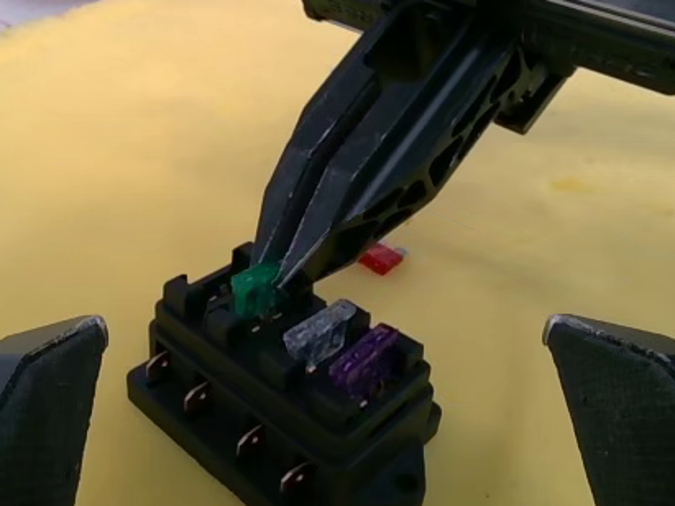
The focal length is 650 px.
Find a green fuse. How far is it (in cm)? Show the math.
Pixel: (257, 294)
Edge pixels: (255, 266), (255, 316)
Apparent span = 316 − 266 = 50 px
Physical span ≈ 1.1 cm
Depth = focal length × physical span / apparent span = 650 × 1.1 / 50 = 14.3 cm
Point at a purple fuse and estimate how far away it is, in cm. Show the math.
Pixel: (367, 365)
Edge pixels: (354, 345), (386, 381)
Apparent span = √((386 − 354)² + (381 − 345)²) = 48 px
Physical span ≈ 1.1 cm
Depth = focal length × physical span / apparent span = 650 × 1.1 / 48 = 14.9 cm
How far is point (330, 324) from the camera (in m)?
0.143
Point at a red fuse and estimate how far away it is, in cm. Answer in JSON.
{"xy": [381, 258], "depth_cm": 22.1}
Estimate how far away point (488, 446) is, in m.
0.163
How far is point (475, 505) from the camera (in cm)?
14.9
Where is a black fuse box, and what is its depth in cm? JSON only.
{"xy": [319, 460], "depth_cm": 13.6}
